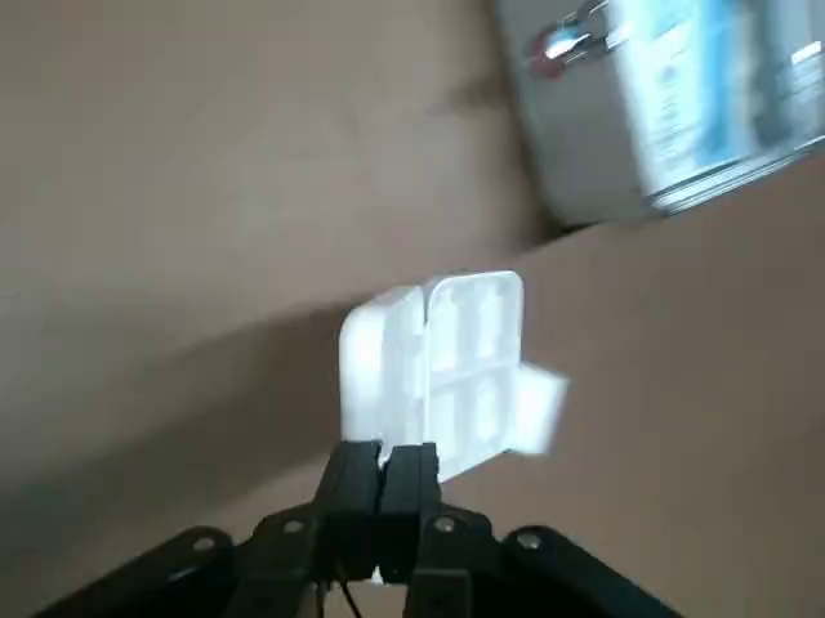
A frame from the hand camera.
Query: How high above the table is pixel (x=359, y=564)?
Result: About 250 mm
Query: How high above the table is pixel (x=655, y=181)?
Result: About 109 mm
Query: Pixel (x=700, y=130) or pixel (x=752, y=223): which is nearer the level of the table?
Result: Pixel (x=752, y=223)
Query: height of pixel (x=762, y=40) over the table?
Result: About 87 mm
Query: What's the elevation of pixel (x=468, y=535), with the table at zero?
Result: About 269 mm
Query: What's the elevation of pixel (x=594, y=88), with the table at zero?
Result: About 78 mm
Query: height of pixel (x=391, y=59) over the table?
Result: About 0 mm
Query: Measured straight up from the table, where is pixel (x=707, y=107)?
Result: About 83 mm
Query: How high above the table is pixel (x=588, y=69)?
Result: About 77 mm
